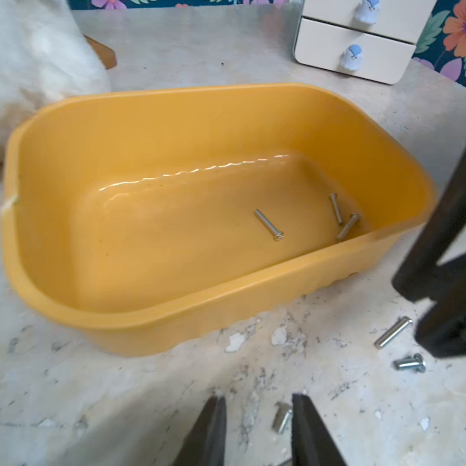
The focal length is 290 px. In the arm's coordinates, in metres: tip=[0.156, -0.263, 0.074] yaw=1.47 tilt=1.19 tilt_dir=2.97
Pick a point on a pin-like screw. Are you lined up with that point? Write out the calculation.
Pin-like screw: pixel (283, 408)
Where the gripper would land if lowered vertically: (242, 444)
Error right in the image ≈ 0.022 m
Error up in the image ≈ 0.016 m
Image right, in the arm's axes = (cos(yaw), sin(yaw)) = (cos(1.47), sin(1.47)) = (0.101, 0.995)
Image up, in the arm's axes = (-sin(yaw), cos(yaw)) = (-0.995, 0.101)
Move = error right · image right + error up · image up = 0.022 · (0.101, 0.995) + 0.016 · (-0.995, 0.101) = (-0.014, 0.024) m
Target = tip + move = (0.156, -0.263) + (-0.014, 0.024) = (0.142, -0.239) m
Length of the move = √((-0.014)² + 0.024²) = 0.028 m
Lined up (within 0.02 m)? 0.028 ≥ 0.02, so no
